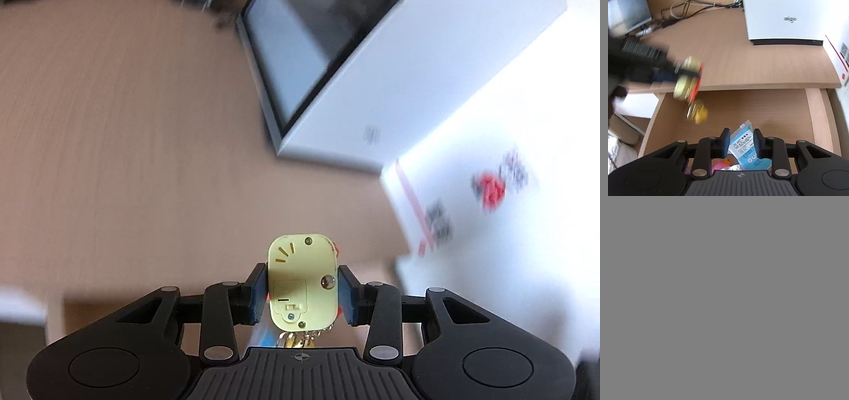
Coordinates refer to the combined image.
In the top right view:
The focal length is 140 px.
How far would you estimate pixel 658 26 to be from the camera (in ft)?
2.236

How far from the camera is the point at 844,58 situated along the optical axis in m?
0.189

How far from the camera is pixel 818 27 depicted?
25.8cm

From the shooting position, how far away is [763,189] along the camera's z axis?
4.5 cm

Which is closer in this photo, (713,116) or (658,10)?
(713,116)

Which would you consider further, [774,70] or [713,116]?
[713,116]

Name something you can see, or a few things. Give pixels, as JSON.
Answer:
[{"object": "open drawer", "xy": [815, 114]}, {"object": "blue packet", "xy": [748, 152]}]

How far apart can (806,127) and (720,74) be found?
9.68 inches

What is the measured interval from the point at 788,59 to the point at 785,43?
0.066 meters

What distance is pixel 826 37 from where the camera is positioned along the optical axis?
0.249m

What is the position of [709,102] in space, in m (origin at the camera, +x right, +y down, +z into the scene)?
(-0.058, 0.012, 0.419)

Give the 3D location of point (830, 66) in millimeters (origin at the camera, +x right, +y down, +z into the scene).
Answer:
(229, -73, 251)

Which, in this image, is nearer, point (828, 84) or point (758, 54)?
point (828, 84)

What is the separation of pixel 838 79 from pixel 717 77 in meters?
0.260

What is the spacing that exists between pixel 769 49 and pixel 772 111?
0.533 feet

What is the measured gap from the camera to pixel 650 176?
0.049 metres

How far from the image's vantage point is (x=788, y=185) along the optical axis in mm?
45

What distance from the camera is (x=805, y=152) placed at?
0.068m
